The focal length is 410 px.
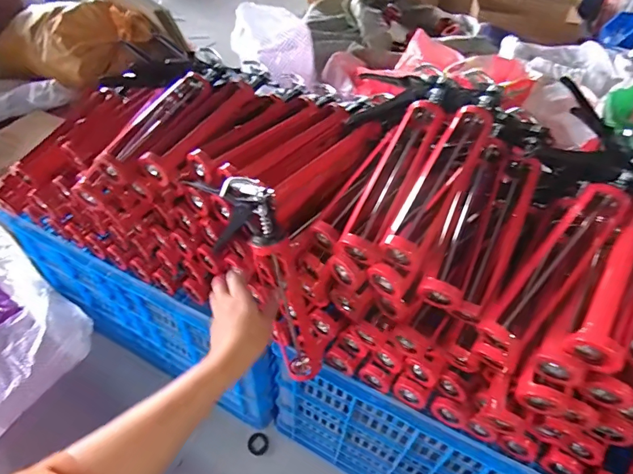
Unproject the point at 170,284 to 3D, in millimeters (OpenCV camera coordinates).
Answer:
(-271, 89, 764)

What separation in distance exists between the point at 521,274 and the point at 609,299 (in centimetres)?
9.0

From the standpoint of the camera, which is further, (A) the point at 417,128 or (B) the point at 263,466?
(B) the point at 263,466

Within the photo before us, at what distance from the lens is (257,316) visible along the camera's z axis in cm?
50.0

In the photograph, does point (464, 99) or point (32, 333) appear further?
point (32, 333)

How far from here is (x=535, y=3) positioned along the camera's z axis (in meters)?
2.173

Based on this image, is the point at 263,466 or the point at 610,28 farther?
the point at 610,28

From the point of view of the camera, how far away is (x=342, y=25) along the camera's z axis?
1.272m

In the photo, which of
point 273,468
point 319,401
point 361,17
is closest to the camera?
point 319,401

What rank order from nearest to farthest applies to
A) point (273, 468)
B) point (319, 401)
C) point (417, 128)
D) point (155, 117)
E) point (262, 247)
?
point (262, 247) → point (417, 128) → point (155, 117) → point (319, 401) → point (273, 468)

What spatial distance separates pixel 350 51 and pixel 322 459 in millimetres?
1041

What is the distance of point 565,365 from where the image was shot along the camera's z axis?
0.448m

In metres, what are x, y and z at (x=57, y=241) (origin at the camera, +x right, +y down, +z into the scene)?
(-0.535, 0.010, 0.851)

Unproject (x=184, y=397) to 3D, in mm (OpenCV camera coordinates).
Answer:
(-133, 163, 416)

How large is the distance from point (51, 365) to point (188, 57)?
0.746 metres

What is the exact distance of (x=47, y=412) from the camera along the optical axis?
3.118 feet

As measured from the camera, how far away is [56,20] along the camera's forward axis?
5.314 ft

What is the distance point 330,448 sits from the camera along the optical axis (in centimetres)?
90.6

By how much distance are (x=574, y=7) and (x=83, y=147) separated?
7.991 feet

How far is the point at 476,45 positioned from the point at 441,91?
33.78 inches

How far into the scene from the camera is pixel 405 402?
0.638m

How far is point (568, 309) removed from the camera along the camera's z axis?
0.483 m

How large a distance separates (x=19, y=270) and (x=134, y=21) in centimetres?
111.0
